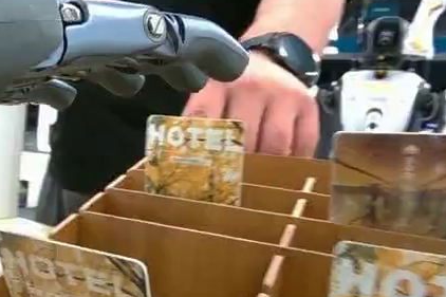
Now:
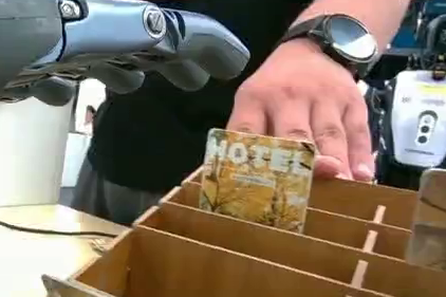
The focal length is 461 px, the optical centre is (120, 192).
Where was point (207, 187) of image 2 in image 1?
[151, 172]
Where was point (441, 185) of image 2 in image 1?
[350, 146]
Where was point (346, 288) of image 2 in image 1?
[272, 247]
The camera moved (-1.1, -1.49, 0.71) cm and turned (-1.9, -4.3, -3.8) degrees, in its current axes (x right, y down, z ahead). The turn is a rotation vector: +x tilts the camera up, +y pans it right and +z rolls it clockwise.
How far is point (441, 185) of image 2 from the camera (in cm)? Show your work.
Same point in image 1: (350, 146)
Lens distortion: small
Without the rotation = (350, 146) rotated by (1.9, 4.3, 3.8) degrees = (399, 145)
Parallax in x = 399 - 441 = -42 px
Pixels from centre = 399 - 120 = 279 px
Depth = (focal length * move right - pixels from centre * move ahead) / parallax = (461 * (-1.1) - 279 * 0.71) / (-42) = (-507.1 - 198.09) / (-42) = -705.19 / (-42) = 16.8 cm
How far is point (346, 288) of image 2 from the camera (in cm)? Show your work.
Same point in image 1: (272, 247)
Lens distortion: small
Without the rotation = (272, 247) rotated by (1.9, 4.3, 3.8) degrees = (307, 244)
Parallax in y = 244 - 288 = -44 px
Pixels from centre = 244 - 192 = 52 px
Depth = (focal length * move down - pixels from centre * move ahead) / parallax = (461 * (-1.49) - 52 * 0.71) / (-44) = (-686.89 - 36.92) / (-44) = -723.81 / (-44) = 16.5 cm
